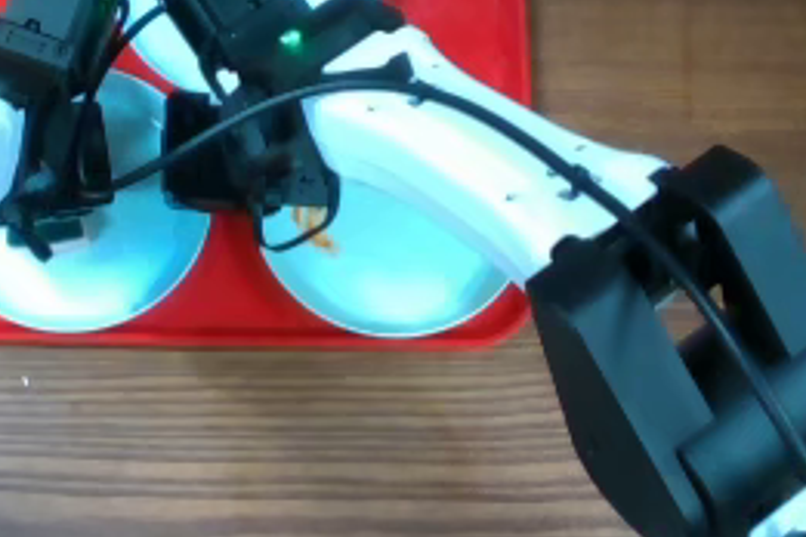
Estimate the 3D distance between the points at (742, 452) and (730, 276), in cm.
7.1
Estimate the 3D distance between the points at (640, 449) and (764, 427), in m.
0.049
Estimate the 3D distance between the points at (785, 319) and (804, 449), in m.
0.049
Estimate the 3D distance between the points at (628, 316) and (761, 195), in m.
0.065
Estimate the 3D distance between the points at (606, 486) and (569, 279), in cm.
10.2
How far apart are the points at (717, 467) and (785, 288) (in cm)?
6.7
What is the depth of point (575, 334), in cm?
47.4
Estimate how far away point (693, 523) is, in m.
0.491
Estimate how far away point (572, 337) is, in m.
0.478
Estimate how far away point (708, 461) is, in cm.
49.2
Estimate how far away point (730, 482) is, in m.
0.494
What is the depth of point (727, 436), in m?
0.494
